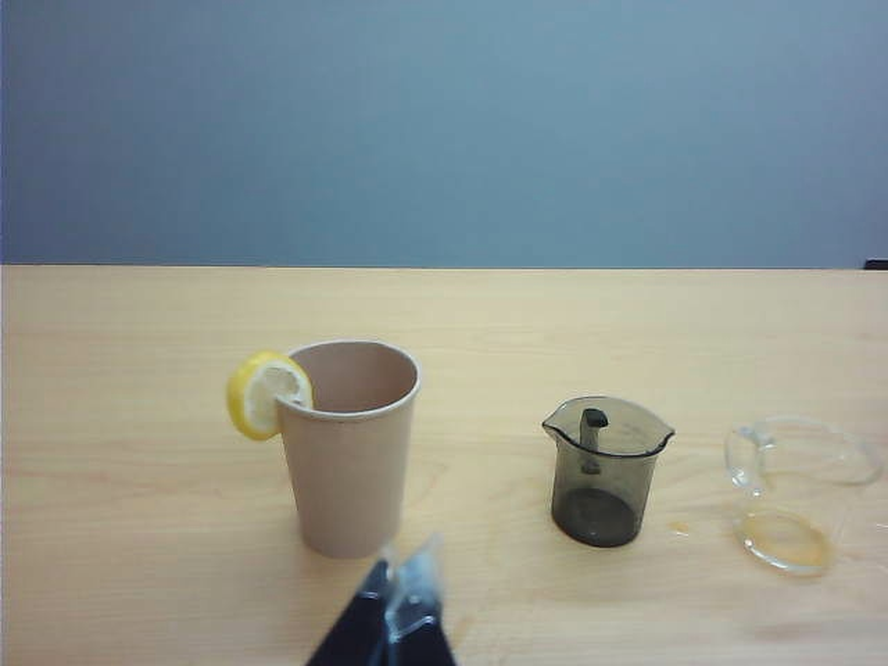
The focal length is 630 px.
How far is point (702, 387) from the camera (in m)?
0.50
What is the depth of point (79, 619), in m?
0.28
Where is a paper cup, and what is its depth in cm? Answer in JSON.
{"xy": [350, 444], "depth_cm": 28.1}
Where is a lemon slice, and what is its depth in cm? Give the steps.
Pixel: (265, 396)
Opposite edges: (232, 422), (298, 365)
Size in pixels = sqrt((298 - 232)^2 + (422 - 365)^2) = 87 px
Actual size: about 4.0 cm
Depth = focal length * actual size / size in pixels = 630 * 4.0 / 87 = 29.0 cm
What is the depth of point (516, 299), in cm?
65.9
